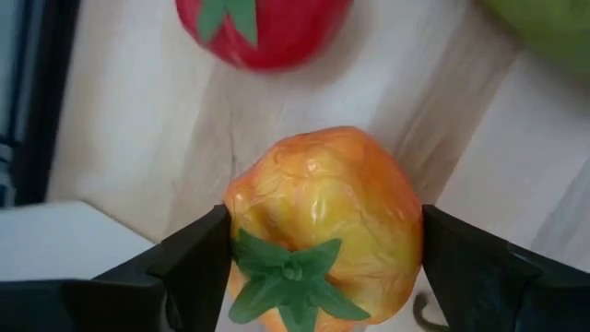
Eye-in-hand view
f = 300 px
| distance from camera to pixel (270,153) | 10 centimetres |
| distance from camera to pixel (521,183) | 13 centimetres |
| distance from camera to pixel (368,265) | 9 centimetres |
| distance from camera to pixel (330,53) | 14 centimetres |
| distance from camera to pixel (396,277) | 9 centimetres |
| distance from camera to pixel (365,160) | 10 centimetres |
